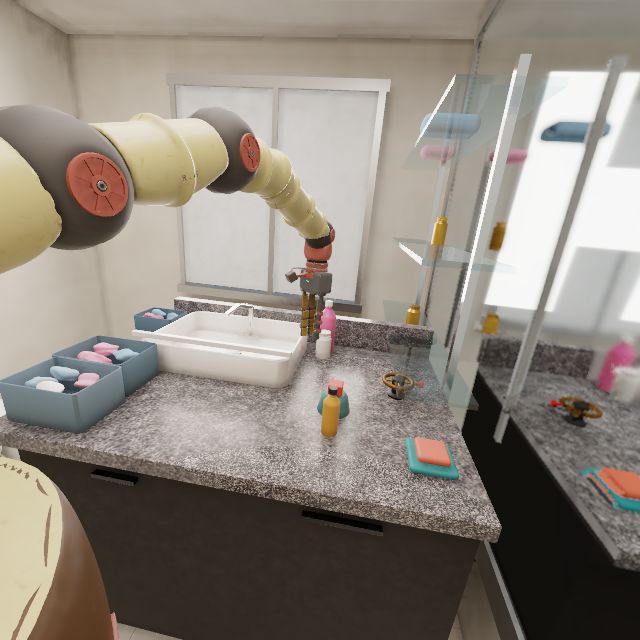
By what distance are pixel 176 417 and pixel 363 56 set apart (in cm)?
256.0

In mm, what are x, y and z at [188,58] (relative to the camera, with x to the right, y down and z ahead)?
(-985, -1959, 2333)

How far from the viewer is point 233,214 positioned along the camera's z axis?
254.8 cm

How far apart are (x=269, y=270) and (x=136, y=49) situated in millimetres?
1923

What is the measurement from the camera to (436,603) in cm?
89.5

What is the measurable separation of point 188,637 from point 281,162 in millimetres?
1600

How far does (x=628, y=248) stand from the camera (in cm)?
61.3

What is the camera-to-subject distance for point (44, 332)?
2.520m

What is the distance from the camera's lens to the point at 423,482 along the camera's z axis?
2.687 feet

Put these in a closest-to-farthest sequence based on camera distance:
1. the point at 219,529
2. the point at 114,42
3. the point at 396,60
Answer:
the point at 219,529 → the point at 396,60 → the point at 114,42

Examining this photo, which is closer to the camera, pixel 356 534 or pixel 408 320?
pixel 356 534

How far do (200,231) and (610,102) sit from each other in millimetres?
2562

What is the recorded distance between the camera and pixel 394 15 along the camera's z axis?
187.9 centimetres

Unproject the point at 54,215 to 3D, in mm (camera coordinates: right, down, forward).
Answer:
(-201, -79, 236)

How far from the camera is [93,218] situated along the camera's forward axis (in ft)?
0.848

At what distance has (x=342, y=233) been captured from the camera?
8.081ft

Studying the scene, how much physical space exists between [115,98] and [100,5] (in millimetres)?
585

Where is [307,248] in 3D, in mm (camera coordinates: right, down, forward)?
(-34, -192, 837)

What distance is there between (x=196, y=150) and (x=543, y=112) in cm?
117.8

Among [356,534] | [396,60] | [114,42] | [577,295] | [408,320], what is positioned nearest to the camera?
[577,295]

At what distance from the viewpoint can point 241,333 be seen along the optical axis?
64.28 inches

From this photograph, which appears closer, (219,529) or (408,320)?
(219,529)

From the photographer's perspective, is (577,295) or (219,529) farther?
(219,529)
